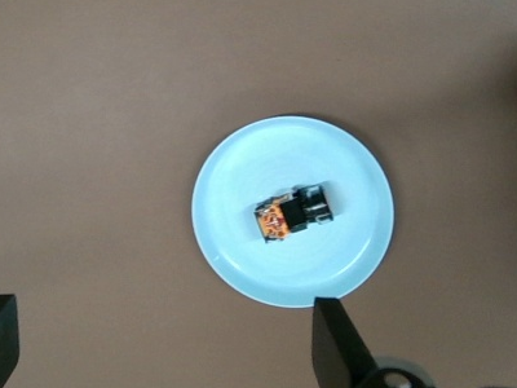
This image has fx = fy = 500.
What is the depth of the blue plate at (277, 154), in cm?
47.2
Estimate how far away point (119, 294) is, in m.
0.534
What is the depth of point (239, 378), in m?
0.523
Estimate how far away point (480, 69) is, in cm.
43.6
